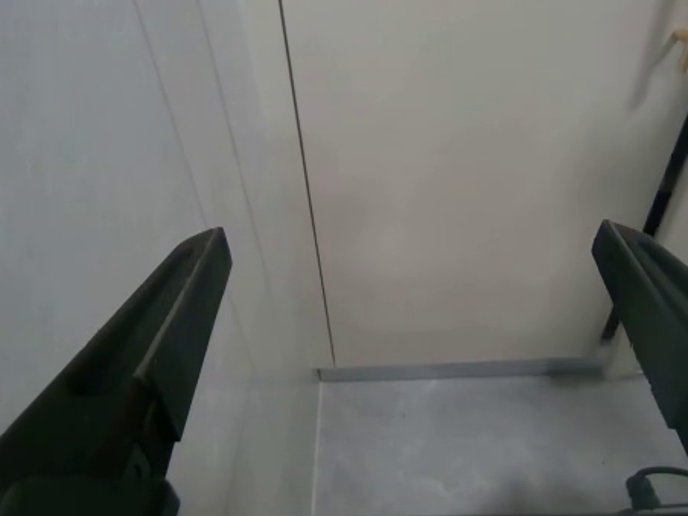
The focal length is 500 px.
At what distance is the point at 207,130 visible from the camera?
30.9 centimetres

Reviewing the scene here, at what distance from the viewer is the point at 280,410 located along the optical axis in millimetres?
506

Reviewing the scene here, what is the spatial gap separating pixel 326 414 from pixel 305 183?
42.3 centimetres

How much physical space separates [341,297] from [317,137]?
222 millimetres

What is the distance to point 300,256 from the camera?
58.5 centimetres

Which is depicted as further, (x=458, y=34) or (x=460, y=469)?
(x=460, y=469)

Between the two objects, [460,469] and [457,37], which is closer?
[457,37]

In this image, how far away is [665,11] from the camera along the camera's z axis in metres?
0.414

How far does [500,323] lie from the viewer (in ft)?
2.203

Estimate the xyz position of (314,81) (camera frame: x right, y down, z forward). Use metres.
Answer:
(-0.026, -0.161, 0.454)

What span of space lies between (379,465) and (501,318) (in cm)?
28.5

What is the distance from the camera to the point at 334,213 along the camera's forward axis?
0.551 meters

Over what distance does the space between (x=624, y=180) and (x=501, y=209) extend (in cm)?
13.8

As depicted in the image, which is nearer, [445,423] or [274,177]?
[274,177]

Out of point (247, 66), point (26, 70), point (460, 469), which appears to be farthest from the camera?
point (460, 469)

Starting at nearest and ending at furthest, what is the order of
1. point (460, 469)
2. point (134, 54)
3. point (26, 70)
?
point (26, 70), point (134, 54), point (460, 469)

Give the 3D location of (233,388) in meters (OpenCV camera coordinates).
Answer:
(-0.077, 0.092, 0.351)

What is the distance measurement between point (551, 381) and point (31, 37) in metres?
0.828

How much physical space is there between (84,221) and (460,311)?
541 mm

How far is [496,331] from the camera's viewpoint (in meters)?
0.683

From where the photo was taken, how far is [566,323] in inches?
26.49

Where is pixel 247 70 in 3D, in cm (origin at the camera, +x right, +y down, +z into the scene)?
(-8.0, -15.6, 41.9)

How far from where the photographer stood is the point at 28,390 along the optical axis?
5.98 inches
